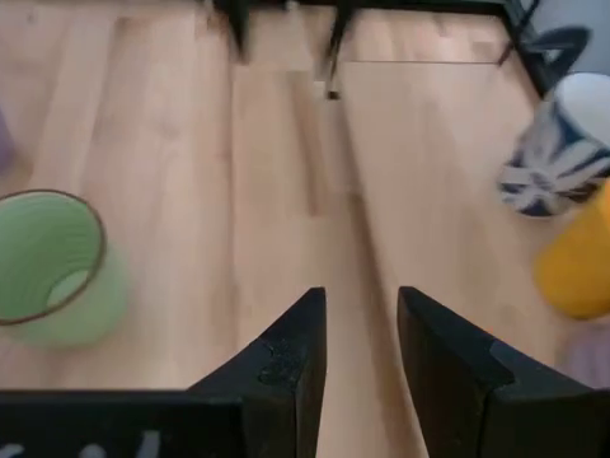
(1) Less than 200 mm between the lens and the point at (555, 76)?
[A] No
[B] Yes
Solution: [A] No
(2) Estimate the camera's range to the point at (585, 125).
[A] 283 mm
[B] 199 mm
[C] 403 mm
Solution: [A] 283 mm
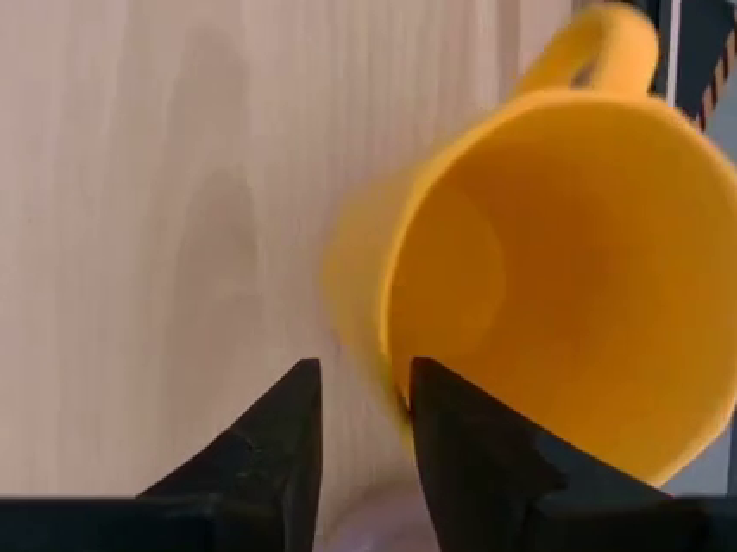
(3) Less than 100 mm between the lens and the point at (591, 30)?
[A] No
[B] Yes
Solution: [A] No
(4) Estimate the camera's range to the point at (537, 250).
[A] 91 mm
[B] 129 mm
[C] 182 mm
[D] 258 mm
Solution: [C] 182 mm
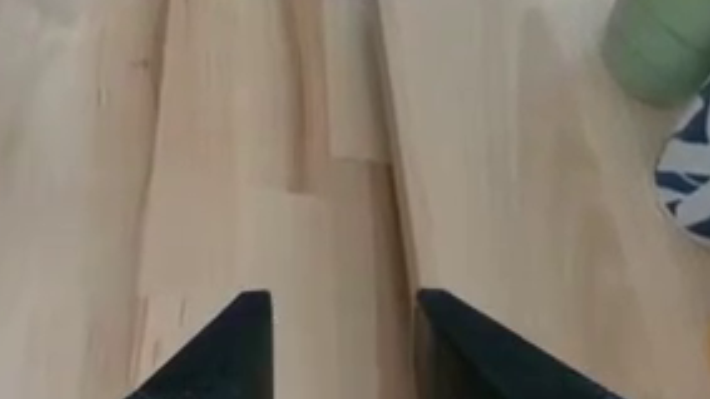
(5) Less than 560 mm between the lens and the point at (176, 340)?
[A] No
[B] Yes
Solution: [B] Yes
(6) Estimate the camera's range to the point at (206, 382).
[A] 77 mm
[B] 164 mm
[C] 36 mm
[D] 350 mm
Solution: [A] 77 mm
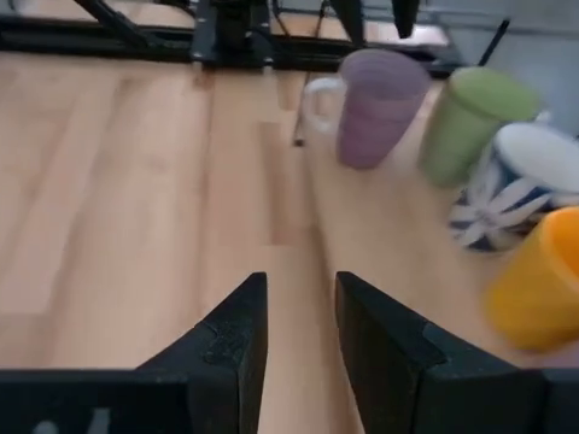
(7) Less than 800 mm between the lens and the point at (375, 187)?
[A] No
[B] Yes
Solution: [B] Yes
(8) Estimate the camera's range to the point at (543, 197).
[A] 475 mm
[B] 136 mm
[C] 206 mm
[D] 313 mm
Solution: [D] 313 mm
